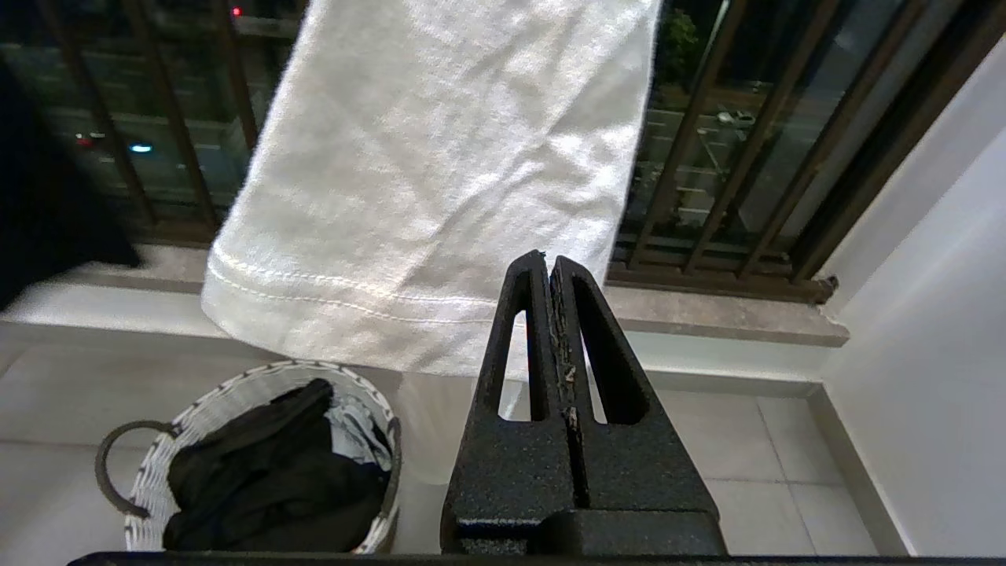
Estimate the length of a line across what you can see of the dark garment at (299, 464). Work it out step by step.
Actual span: about 29.5 cm
Edges: (172, 463), (377, 466)
Apparent span = sqrt((377 - 172)^2 + (466 - 463)^2) = 205 px
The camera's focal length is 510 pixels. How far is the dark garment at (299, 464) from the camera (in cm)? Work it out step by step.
Distance from the camera = focal length * actual span / apparent span = 510 * 29.5 / 205 = 73.4 cm
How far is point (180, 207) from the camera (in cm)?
102.5
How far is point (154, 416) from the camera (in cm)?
108.6
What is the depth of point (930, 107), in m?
0.855
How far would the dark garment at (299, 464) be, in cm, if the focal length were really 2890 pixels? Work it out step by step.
Distance from the camera = focal length * actual span / apparent span = 2890 * 29.5 / 205 = 415.9 cm
